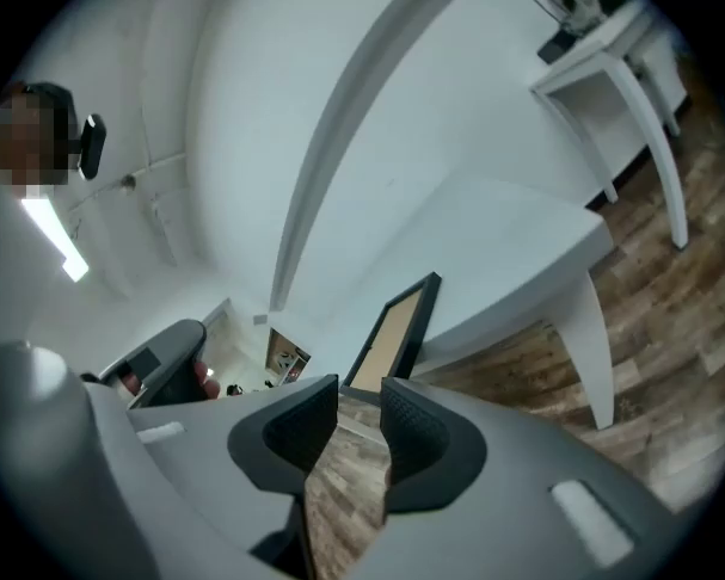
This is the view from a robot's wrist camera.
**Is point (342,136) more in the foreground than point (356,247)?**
yes

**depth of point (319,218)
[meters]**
1.25 meters

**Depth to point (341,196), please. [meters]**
1.08 meters

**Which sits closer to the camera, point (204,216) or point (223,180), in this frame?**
point (223,180)

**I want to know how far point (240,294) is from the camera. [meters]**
2.33 meters

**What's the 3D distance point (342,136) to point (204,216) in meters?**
1.77 meters

